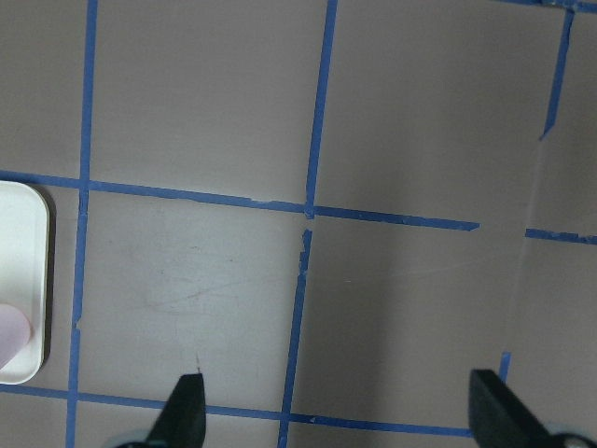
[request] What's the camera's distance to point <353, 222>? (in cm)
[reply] ~47.0 cm
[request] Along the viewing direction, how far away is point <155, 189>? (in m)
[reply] ~0.462 m
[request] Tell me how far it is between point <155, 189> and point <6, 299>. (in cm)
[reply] ~20.5 cm
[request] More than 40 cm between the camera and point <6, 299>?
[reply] yes
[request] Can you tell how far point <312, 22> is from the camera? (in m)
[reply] ~0.443 m
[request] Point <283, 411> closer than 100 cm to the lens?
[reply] yes
